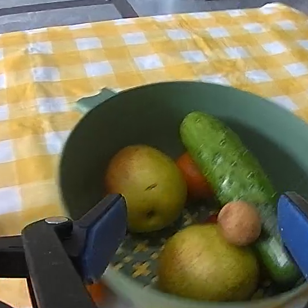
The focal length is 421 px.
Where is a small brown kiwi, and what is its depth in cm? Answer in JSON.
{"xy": [240, 222], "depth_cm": 23.6}
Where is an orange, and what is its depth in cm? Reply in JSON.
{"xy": [192, 173], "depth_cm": 32.4}
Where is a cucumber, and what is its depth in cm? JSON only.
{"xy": [228, 162], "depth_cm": 28.3}
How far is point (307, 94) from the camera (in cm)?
50.0
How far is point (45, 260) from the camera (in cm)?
8.0
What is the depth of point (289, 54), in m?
0.569
